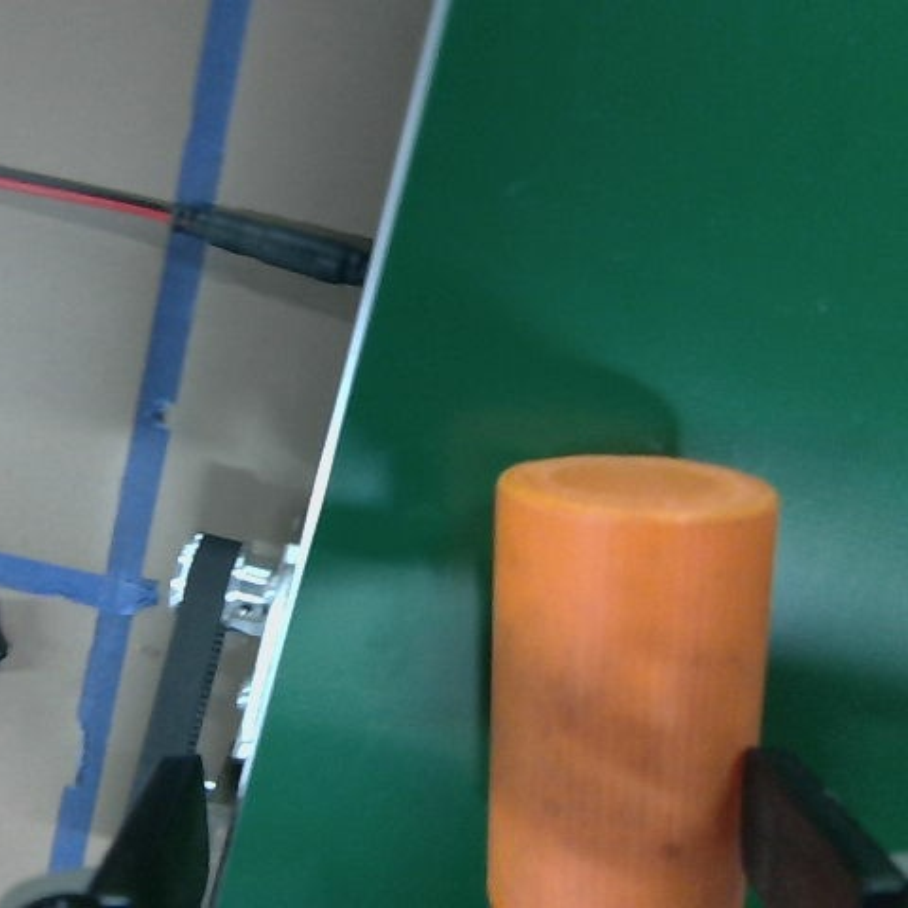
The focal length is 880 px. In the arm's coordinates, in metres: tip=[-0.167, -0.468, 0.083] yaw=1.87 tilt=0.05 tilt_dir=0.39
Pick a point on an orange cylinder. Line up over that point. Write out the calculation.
Orange cylinder: at (630, 558)
Where the gripper would land: (461, 733)
Gap right in the picture ~ 0.025 m
Gap up in the picture ~ 0.046 m
Picture right, in the arm's axes = (cos(yaw), sin(yaw)) = (cos(1.87), sin(1.87)) = (-0.295, 0.956)
Picture up, in the arm's axes = (-sin(yaw), cos(yaw)) = (-0.956, -0.295)
Move = gap right * picture right + gap up * picture up = 0.025 * (-0.295, 0.956) + 0.046 * (-0.956, -0.295) = (-0.051, 0.010) m
Goal = tip + move = (-0.167, -0.468) + (-0.051, 0.010) = (-0.218, -0.458) m
Length of the move = sqrt((-0.051)**2 + 0.010**2) = 0.052 m
Already lined up (within 0.02 m)? 0.052 >= 0.02, so no
